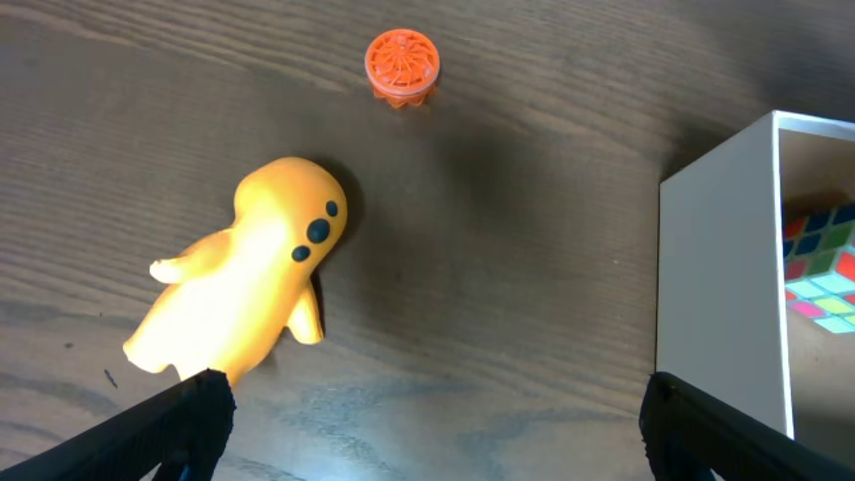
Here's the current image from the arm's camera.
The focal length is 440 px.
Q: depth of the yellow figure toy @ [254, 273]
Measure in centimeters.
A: About 22.1 cm
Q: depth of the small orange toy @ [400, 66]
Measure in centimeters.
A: About 29.7 cm
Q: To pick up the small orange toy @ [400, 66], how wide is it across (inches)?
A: About 2.0 in
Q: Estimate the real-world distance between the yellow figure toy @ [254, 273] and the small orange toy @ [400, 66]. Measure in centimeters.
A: About 17.0 cm
